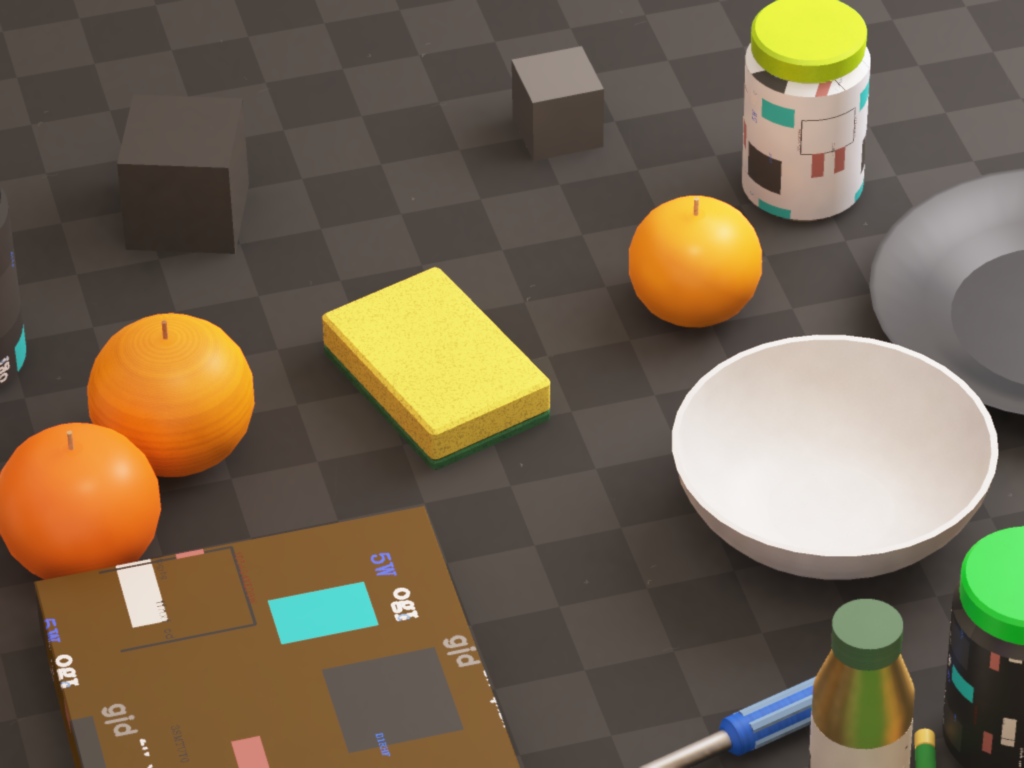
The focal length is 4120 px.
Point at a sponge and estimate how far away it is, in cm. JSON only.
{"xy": [436, 368], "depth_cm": 202.9}
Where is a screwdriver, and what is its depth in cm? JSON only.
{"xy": [747, 728], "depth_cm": 185.8}
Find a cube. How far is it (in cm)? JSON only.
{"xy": [557, 103], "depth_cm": 217.0}
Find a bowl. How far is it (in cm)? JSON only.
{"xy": [834, 455], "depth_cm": 201.0}
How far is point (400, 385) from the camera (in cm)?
202.0
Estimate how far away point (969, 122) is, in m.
2.210
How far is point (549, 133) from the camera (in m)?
2.182
